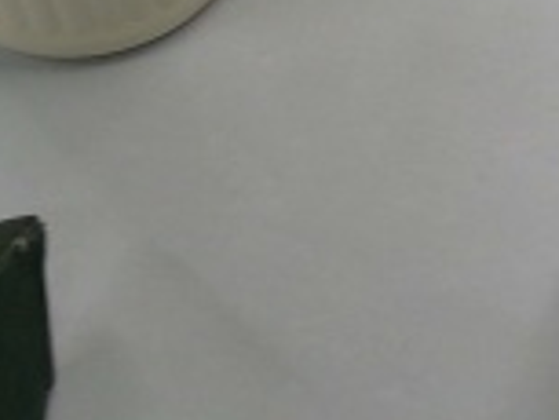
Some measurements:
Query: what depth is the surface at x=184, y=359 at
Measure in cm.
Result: 10.5
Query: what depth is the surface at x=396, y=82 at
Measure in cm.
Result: 12.5
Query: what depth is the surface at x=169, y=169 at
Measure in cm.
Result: 11.8
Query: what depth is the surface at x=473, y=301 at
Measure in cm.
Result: 10.8
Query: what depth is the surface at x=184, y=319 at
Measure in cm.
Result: 10.7
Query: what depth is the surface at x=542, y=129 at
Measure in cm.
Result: 12.1
